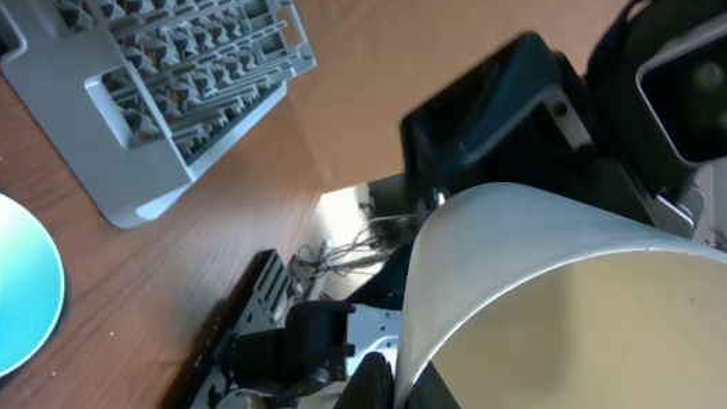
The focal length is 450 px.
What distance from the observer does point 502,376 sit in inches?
5.22

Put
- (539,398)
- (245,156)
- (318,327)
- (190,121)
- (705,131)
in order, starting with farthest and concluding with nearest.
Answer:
(245,156)
(190,121)
(318,327)
(705,131)
(539,398)

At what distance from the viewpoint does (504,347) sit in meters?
0.139

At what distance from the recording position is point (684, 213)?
0.175 meters

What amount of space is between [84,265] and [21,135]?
115mm

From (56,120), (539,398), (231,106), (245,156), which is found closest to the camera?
(539,398)

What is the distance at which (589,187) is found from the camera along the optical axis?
0.172 meters

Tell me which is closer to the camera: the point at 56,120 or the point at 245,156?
the point at 56,120

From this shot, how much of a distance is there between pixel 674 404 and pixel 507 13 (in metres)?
0.851

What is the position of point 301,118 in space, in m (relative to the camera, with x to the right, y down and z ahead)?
(-0.128, -0.179, 0.962)

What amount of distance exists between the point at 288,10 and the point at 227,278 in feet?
1.559

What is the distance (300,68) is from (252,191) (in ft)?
0.860

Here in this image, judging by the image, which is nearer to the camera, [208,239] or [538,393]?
[538,393]

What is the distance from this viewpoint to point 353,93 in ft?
3.037

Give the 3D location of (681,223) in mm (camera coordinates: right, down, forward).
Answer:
(128, 7, 173)

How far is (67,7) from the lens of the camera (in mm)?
356

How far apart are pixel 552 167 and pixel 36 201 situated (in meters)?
0.391

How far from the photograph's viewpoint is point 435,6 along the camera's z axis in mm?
832

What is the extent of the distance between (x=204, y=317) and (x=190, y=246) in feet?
0.274

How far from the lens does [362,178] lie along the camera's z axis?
1.022m

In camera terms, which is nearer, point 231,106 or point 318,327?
point 318,327

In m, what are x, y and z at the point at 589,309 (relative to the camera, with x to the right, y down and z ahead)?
(0.066, 0.031, 0.127)

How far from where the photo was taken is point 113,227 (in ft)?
1.443
